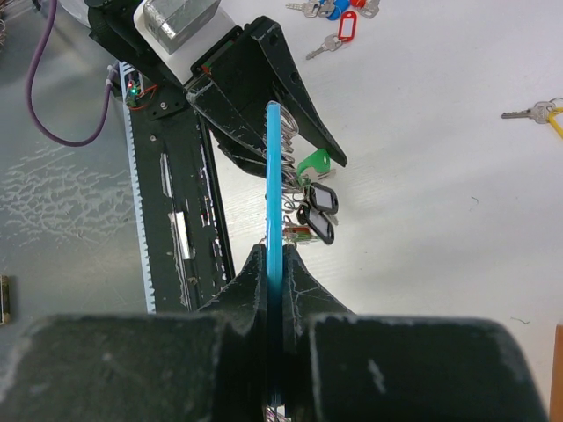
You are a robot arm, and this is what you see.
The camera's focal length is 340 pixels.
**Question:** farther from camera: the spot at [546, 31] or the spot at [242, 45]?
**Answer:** the spot at [546, 31]

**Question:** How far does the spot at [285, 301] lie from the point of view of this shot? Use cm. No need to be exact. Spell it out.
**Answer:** nine centimetres

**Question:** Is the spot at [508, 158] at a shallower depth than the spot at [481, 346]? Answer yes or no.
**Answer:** no

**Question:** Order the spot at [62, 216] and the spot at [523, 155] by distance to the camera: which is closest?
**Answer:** the spot at [523, 155]

